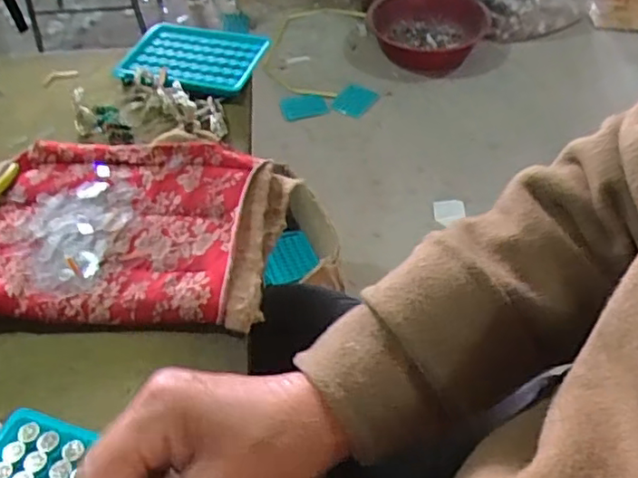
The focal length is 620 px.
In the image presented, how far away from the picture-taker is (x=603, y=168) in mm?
302

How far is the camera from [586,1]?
1790mm

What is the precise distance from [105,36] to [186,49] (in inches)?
60.89

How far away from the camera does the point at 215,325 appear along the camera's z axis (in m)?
0.40

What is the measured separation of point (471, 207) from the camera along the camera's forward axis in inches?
57.69

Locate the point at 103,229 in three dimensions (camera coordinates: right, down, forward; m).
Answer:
(-0.155, -0.007, 0.442)

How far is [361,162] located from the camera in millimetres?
1587

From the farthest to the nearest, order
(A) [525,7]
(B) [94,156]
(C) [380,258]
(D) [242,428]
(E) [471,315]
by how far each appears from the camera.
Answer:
(A) [525,7], (C) [380,258], (B) [94,156], (E) [471,315], (D) [242,428]

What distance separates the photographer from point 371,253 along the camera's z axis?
1392 mm

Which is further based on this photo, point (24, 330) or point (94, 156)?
point (94, 156)

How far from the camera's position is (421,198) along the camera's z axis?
60.98 inches

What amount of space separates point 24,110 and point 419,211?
109.5 centimetres

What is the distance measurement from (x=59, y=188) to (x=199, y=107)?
14.2 centimetres

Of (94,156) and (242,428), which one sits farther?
(94,156)

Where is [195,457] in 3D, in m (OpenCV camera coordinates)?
(-0.050, 0.089, 0.251)

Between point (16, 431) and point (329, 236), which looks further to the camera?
point (329, 236)

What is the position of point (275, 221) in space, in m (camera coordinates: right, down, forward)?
(-0.033, -0.013, 0.462)

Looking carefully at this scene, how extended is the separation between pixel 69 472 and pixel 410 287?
0.673 feet

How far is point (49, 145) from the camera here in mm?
491

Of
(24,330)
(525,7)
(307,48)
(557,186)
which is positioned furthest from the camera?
(307,48)

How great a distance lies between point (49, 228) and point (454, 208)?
1.10 m

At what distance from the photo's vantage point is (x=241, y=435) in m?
0.26

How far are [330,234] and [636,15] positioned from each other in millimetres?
1415
